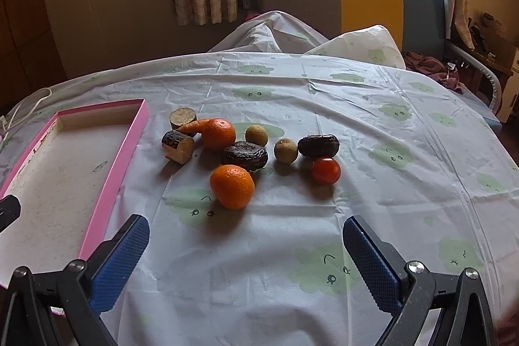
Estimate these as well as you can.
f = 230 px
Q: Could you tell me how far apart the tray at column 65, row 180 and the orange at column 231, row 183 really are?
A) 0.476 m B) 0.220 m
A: B
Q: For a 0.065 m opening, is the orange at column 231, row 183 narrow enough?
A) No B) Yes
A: B
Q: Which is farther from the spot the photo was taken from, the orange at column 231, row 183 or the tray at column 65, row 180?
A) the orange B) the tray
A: B
